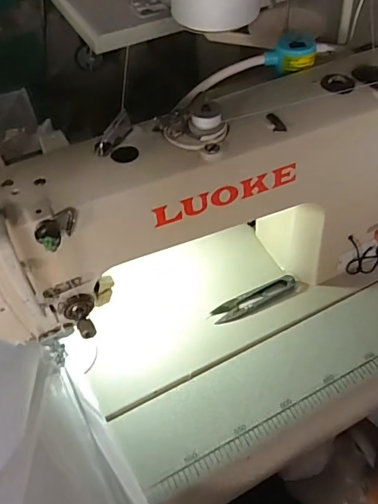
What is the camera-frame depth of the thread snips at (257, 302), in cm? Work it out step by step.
Edge pixels: (211, 316), (295, 279)
True size across the view ≈ 10.2 cm
Size in the image = sqrt((295 - 211)^2 + (316 - 279)^2) = 92 px
Focal length ≈ 470 px
Depth = focal length * true size / size in the image = 470 * 10.2 / 92 = 52.1 cm
